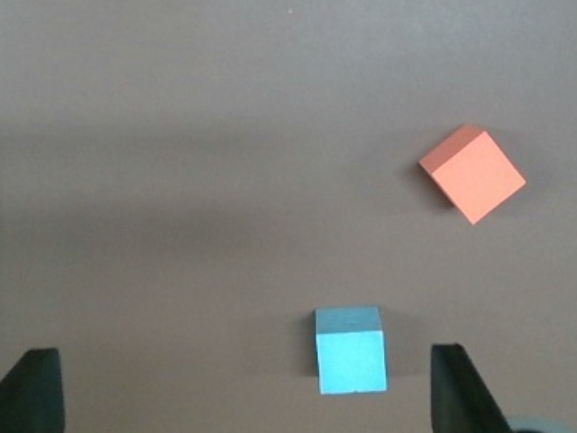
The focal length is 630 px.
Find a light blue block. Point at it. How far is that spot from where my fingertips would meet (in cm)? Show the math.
Where the fingertips would meet: pixel (247, 354), depth: about 16.4 cm
Light blue block: pixel (352, 341), depth: about 57.1 cm
Forward = object depth - fingertip depth = 57.1 - 16.4 = 40.7 cm
Right of the fingertips: about 6.9 cm
Down from the fingertips: about 13.7 cm
Distance = sqrt(forward^2 + right^2 + down^2) = sqrt(40.7^2 + 6.9^2 + 13.7^2) = 43.5 cm
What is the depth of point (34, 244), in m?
0.626
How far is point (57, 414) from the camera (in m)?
0.149
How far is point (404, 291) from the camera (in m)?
0.621
